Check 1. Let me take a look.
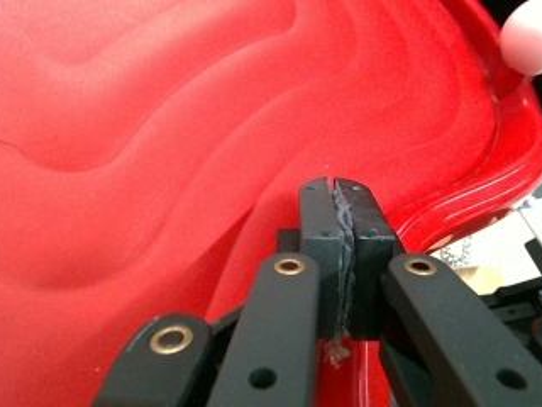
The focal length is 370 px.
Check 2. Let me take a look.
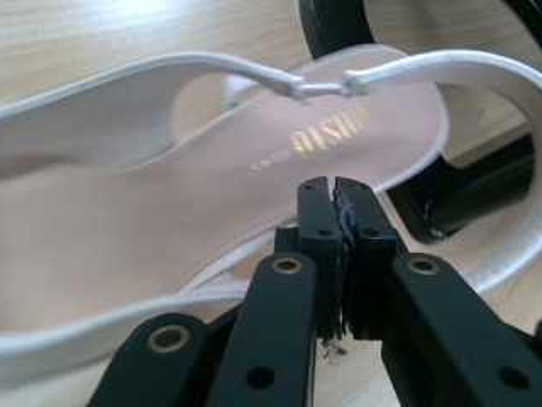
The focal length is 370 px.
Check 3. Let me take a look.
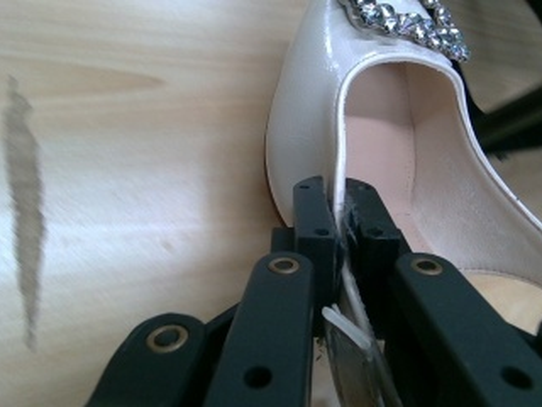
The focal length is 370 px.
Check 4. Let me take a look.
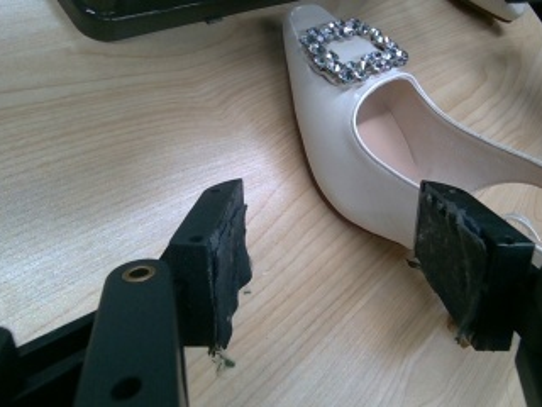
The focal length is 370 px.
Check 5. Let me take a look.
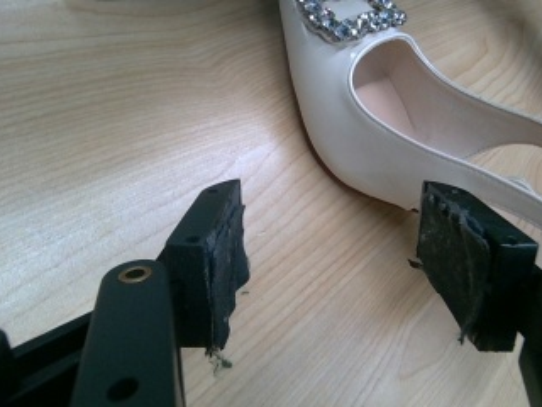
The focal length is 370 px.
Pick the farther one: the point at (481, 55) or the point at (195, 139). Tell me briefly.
The point at (481, 55) is further.
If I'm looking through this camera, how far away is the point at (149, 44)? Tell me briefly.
177 mm from the camera.
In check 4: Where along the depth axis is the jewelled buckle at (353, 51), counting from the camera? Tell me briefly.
Looks like 187 mm.
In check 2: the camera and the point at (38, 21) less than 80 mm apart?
nope
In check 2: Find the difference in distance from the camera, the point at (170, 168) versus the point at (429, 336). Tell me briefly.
It's 113 mm farther away.
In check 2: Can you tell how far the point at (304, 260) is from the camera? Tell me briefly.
Close to 77 mm.
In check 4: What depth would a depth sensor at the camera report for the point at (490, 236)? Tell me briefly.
That's 70 mm.
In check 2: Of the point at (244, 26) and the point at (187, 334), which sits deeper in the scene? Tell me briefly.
Farther: the point at (244, 26)
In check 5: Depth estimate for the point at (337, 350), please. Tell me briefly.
Close to 164 mm.
